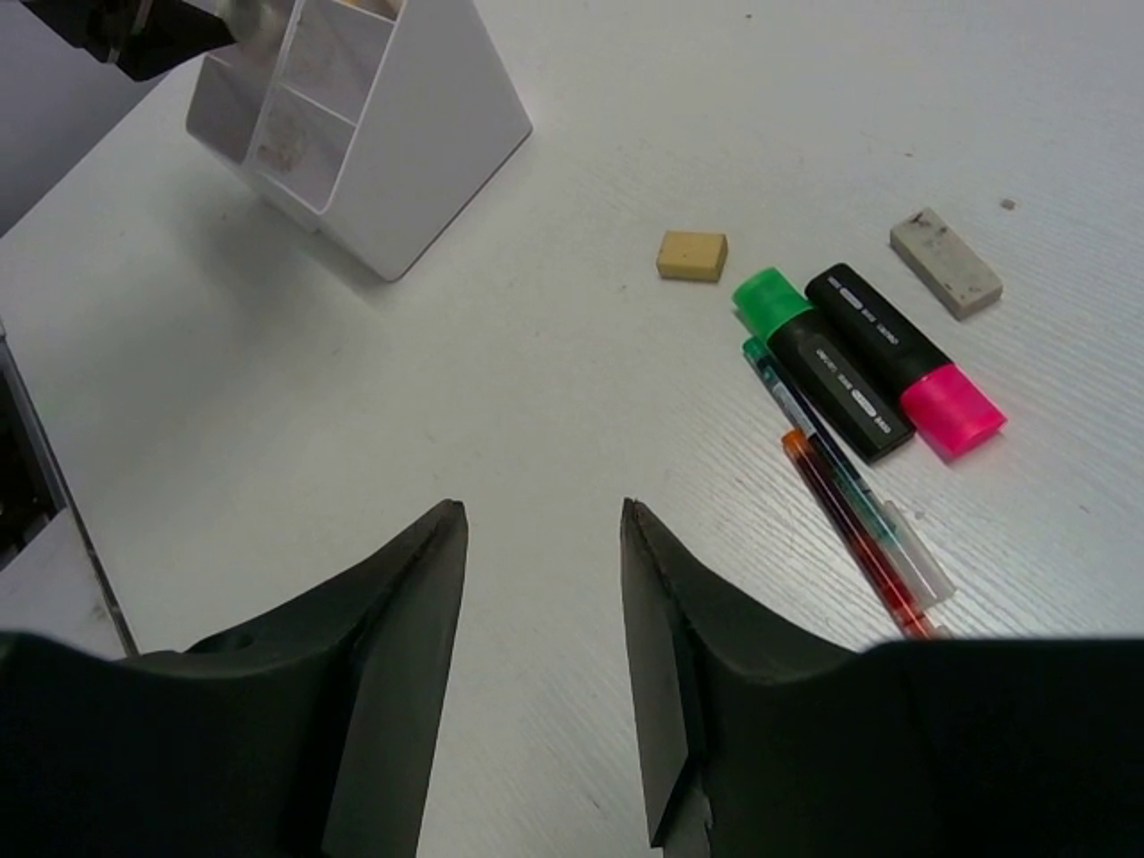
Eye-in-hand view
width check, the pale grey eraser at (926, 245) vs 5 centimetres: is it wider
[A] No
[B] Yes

A

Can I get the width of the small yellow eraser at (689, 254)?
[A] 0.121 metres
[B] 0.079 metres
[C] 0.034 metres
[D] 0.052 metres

C

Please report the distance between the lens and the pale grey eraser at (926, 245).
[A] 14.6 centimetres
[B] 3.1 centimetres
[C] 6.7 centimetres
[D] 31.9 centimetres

D

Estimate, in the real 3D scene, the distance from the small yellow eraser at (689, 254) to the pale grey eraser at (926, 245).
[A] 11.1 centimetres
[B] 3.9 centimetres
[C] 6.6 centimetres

A

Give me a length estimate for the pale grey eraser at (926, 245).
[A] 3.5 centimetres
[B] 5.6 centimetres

B

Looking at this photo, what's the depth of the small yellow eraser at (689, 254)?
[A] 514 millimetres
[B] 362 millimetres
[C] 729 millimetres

B

